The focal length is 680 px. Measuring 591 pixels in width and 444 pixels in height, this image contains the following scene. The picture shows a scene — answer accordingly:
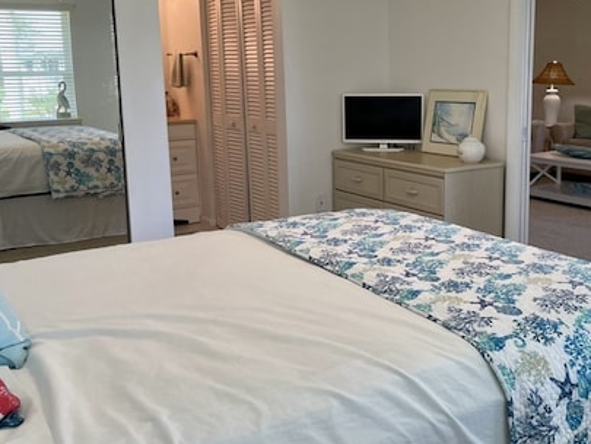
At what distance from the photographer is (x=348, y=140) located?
4505 mm

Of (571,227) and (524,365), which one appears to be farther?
(571,227)

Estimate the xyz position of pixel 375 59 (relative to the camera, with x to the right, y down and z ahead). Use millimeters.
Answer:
(550, -1117, 4574)

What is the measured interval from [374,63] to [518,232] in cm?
157

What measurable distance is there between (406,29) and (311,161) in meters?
1.08

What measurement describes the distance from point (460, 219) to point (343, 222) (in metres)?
1.41

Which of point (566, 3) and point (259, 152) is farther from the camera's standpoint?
point (566, 3)

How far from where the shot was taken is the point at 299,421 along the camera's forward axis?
124cm

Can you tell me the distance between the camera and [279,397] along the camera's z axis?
1.28m

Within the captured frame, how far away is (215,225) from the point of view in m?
5.62

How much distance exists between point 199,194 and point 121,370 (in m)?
4.33

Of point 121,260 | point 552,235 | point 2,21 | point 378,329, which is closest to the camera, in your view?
point 378,329

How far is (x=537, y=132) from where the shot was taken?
6836 millimetres

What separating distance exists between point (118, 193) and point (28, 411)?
2753mm

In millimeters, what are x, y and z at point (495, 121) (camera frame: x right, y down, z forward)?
(1162, -580, 3835)

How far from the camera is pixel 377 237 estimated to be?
229 centimetres

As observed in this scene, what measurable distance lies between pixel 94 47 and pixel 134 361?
2.73 meters

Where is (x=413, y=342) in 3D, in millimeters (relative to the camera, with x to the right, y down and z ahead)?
(253, 257, 1450)

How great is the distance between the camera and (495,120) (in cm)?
383

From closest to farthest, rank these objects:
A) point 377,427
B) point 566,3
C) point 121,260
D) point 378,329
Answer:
1. point 377,427
2. point 378,329
3. point 121,260
4. point 566,3

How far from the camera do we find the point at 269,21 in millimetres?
4514

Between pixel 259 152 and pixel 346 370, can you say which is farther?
pixel 259 152

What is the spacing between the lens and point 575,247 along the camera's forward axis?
4.53 m
